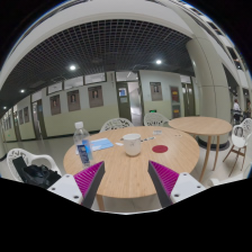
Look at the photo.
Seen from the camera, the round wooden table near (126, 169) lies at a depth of 38 cm.
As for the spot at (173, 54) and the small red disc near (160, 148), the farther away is the spot at (173, 54).
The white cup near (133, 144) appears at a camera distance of 46 cm.
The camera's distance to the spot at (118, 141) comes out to 73 cm.
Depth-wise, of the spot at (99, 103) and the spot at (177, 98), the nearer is the spot at (99, 103).
